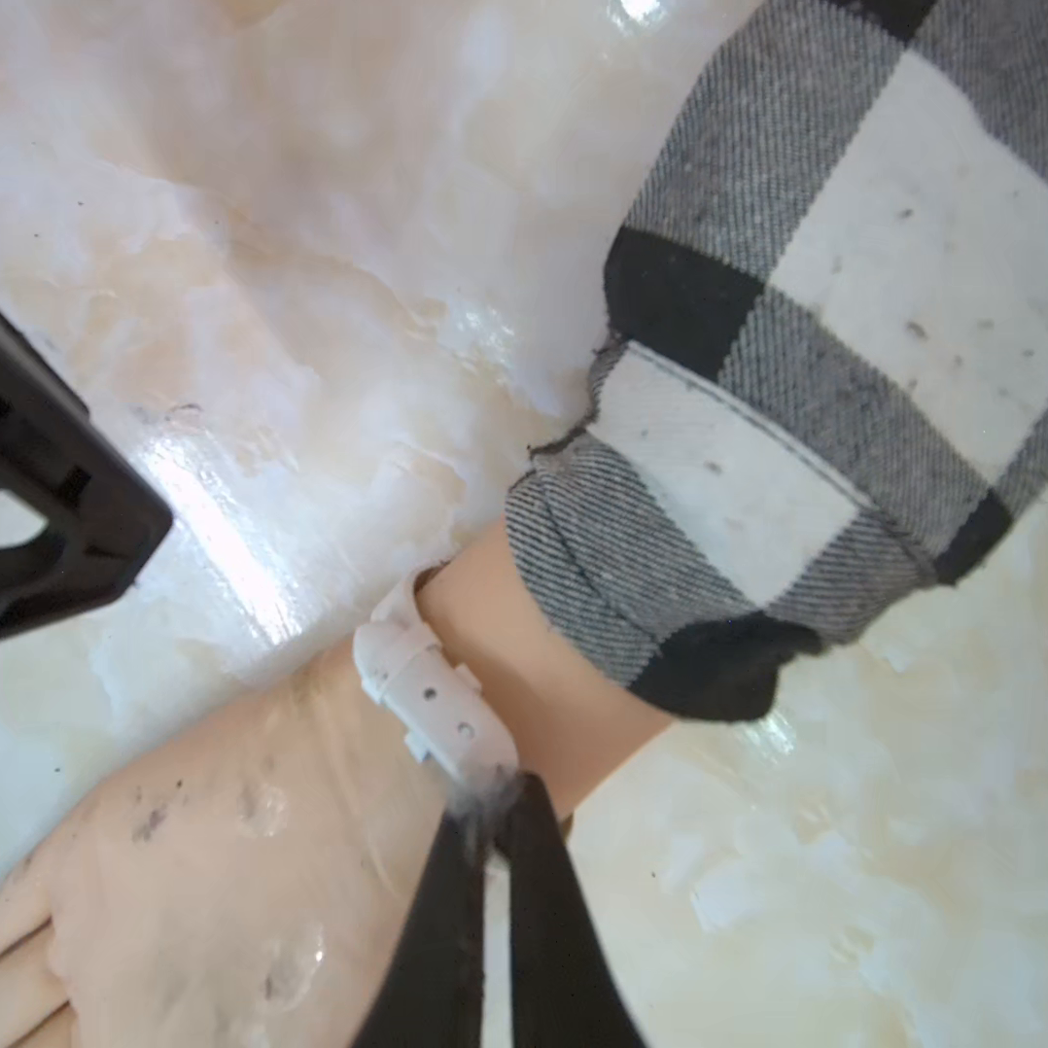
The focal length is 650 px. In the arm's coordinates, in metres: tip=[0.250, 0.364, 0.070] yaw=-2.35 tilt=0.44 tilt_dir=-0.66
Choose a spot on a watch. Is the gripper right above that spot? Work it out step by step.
Watch: at (429, 691)
Going straight down, the gripper lands at: (498, 683)
Offset right in the image ≈ -0.009 m
Offset up in the image ≈ 0.018 m
Image right, in the arm's axes = (cos(yaw), sin(yaw)) = (cos(-2.35), sin(-2.35)) = (-0.703, -0.711)
Image up, in the arm's axes = (-sin(yaw), cos(yaw)) = (0.711, -0.703)
Move = offset right · image right + offset up · image up = -0.009 · (-0.703, -0.711) + 0.018 · (0.711, -0.703) = (0.019, -0.006) m
Goal = tip + move = (0.250, 0.364) + (0.019, -0.006) = (0.269, 0.358) m
Distance to move = √(0.019² + (-0.006)²) = 0.01992 m
Lined up (within 0.02 m)? 0.01992 < 0.02, so yes
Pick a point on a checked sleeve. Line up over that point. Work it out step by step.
Checked sleeve: at (865, 335)
Going straight down, the gripper lands at: (498, 683)
Offset right in the image ≈ 0.051 m
Offset up in the image ≈ 0.066 m
Image right, in the arm's axes = (cos(yaw), sin(yaw)) = (cos(-2.35), sin(-2.35)) = (-0.703, -0.711)
Image up, in the arm's axes = (-sin(yaw), cos(yaw)) = (0.711, -0.703)
Move = offset right · image right + offset up · image up = 0.051 · (-0.703, -0.711) + 0.066 · (0.711, -0.703) = (0.011, -0.083) m
Goal = tip + move = (0.250, 0.364) + (0.011, -0.083) = (0.261, 0.281) m
Distance to move = √(0.011² + (-0.083)²) = 0.084 m
Lined up to begin with (within 0.02 m)? 0.084 ≥ 0.02, so no
